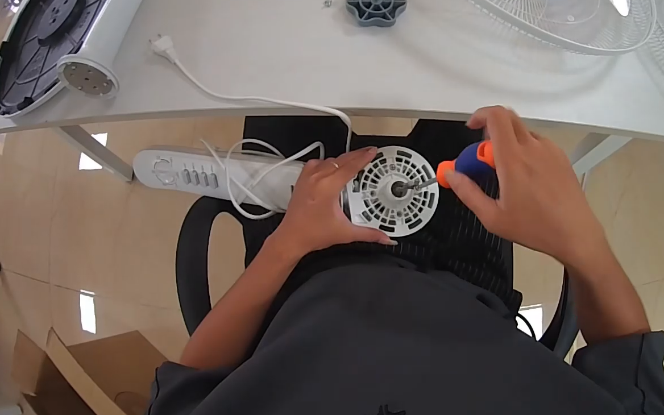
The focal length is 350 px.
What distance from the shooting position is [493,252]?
0.46m

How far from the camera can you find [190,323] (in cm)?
47.6

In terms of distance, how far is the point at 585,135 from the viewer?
71.8 centimetres

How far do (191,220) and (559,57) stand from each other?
0.59m

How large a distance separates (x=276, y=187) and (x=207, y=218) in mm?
127

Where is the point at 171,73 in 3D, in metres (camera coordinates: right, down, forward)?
(-0.233, -0.180, 0.431)

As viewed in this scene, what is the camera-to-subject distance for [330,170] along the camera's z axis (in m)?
0.42

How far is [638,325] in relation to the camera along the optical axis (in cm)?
24.5

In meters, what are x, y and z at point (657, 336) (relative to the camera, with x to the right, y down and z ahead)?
(0.338, 0.153, 0.233)

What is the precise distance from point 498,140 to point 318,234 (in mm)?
232

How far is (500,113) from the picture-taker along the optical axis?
24.6 centimetres

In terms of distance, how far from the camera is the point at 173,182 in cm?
52.5

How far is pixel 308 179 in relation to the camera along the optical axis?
1.382ft

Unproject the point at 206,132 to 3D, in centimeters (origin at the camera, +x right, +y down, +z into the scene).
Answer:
(-50.4, -28.4, 129.6)

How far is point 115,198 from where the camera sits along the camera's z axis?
47.47 inches

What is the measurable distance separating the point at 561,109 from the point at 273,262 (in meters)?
0.41
